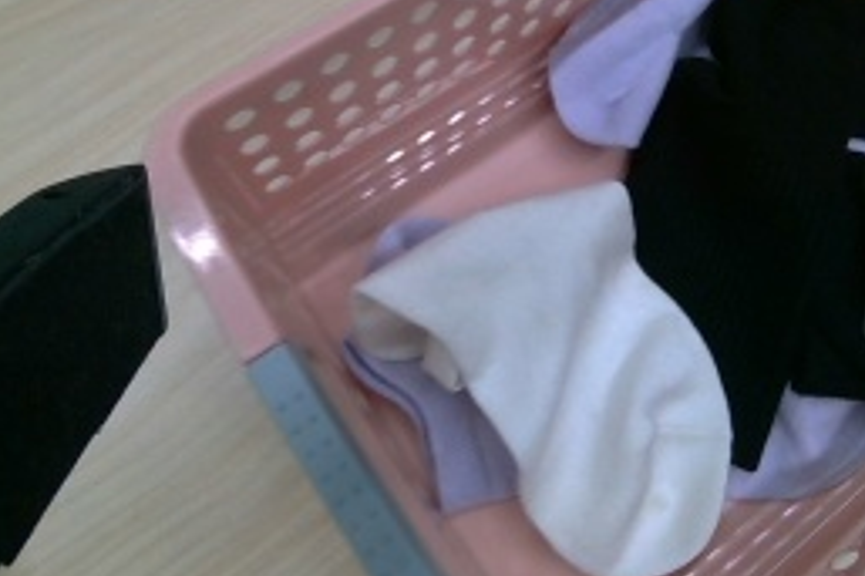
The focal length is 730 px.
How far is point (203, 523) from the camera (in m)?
0.231
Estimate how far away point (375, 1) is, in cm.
19.7
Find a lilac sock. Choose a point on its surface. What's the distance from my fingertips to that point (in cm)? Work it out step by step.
Where the fingertips would meet: at (529, 205), depth ≈ 11.2 cm
Lilac sock: at (614, 52), depth ≈ 26.1 cm
Ahead = object depth - fingertip depth = 26.1 - 11.2 = 14.9 cm
Right of the fingertips ≈ 4.3 cm
Down from the fingertips ≈ -5.2 cm
Distance = √(ahead² + right² + down²) = √(14.9² + 4.3² + (-5.2)²) = 16.4 cm
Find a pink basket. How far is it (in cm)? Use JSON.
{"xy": [388, 122], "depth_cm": 25.5}
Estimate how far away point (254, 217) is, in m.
0.238
